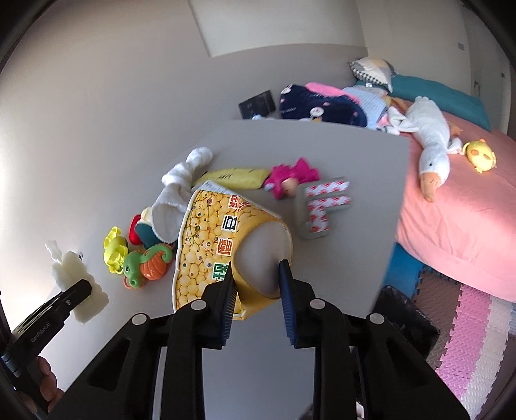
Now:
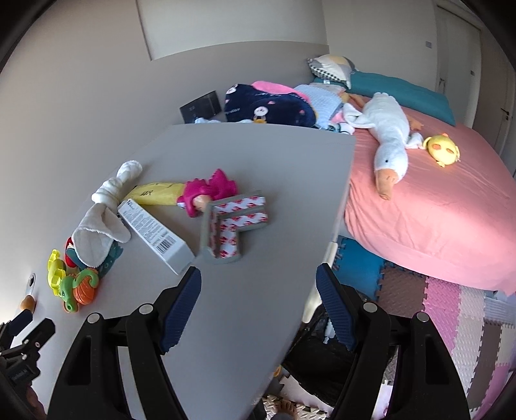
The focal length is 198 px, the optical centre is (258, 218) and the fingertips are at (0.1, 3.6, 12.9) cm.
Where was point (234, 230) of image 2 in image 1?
[322, 210]
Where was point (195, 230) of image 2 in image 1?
[282, 210]
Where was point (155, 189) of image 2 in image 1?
[234, 174]
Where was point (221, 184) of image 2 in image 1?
[306, 170]
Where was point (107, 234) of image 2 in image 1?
[184, 211]
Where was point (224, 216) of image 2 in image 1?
[311, 198]
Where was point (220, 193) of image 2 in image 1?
[306, 178]
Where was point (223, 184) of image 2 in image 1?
[307, 170]
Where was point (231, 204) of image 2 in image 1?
[320, 186]
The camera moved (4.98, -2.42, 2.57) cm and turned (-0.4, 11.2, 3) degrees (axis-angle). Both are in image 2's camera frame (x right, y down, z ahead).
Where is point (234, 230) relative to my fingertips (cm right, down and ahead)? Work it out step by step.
Match in image 1: (322, 210)
Lens distortion: small
Corrected for the turn = (322, 210) rotated by (0.4, -11.2, -3) degrees = (281, 207)
Shift in x = 281 - 234 = 47 px
Pixels from centre = 281 - 258 = 23 px
Depth = (focal length * move right - pixels from centre * move ahead) / shift = (198 * 4.98 - 23 * 2.57) / 47 = (986.04 - 59.11) / 47 = 926.93 / 47 = 19.7 cm
Right of the camera = (x - centre x) * depth / focal length = (234 - 258) * 19.7 / 198 = -2.4 cm
Down from the camera = (y - centre y) * depth / focal length = (230 - 218) * 19.7 / 198 = 1.2 cm
From the fingertips = (right, down, depth) - fingertips = (-2.4, 1.2, 19.7) - (0.1, 3.6, 12.9) = (-2.5, -2.4, 6.8) cm
Would closing now pinch that exact spot? no
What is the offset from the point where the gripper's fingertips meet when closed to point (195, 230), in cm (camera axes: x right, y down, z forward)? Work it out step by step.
Match in image 1: (282, 210)
Lens distortion: small
Corrected for the turn = (282, 210) rotated by (0.4, -11.2, -3) degrees = (243, 208)
Shift in x = 243 - 195 = 48 px
Pixels from centre = 243 - 258 = -15 px
Depth = (focal length * move right - pixels from centre * move ahead) / shift = (198 * 4.98 - (-15) * 2.57) / 48 = (986.04 - (-38.55)) / 48 = 1024.59 / 48 = 21.3 cm
Right of the camera ≈ -7.0 cm
Down from the camera ≈ 1.3 cm
From the fingertips = (right, down, depth) - fingertips = (-7.0, 1.3, 21.3) - (0.1, 3.6, 12.9) = (-7.1, -2.3, 8.4) cm
Would closing now pinch that exact spot? no
